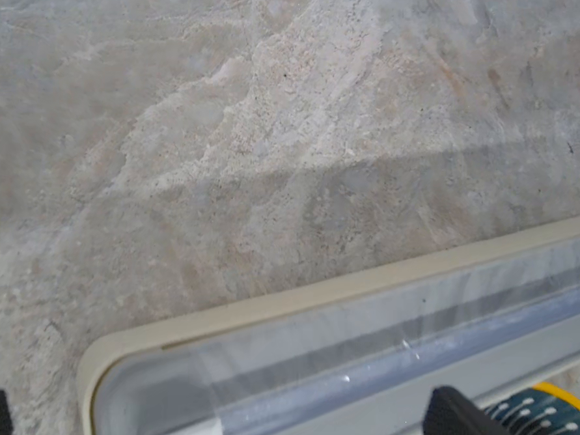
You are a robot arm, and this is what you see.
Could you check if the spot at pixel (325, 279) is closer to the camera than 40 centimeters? yes
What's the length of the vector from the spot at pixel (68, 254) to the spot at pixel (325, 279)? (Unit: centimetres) 12.5
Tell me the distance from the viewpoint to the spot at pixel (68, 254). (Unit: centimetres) 17.2
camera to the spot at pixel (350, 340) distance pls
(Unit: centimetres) 16.6
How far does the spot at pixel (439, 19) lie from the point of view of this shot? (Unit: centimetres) 30.6
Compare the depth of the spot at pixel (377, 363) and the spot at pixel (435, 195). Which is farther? spot at pixel (435, 195)
